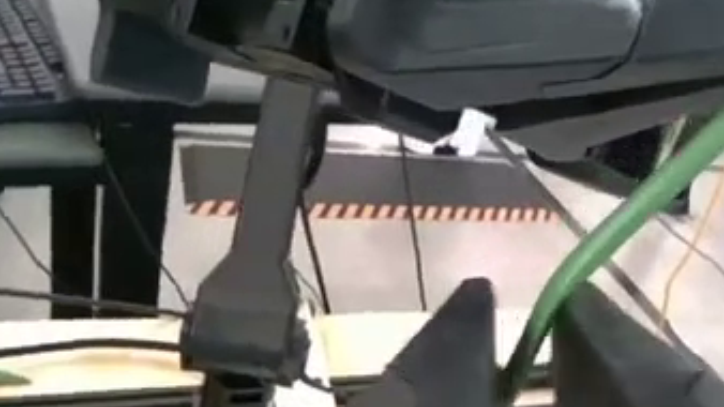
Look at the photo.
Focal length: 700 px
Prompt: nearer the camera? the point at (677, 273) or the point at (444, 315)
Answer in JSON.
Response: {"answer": "point at (444, 315)"}

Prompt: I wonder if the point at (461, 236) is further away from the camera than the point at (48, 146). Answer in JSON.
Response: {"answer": true}

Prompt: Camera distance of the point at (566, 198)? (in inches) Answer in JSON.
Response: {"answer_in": 121.0}

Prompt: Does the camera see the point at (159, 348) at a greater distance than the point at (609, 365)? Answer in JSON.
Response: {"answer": true}

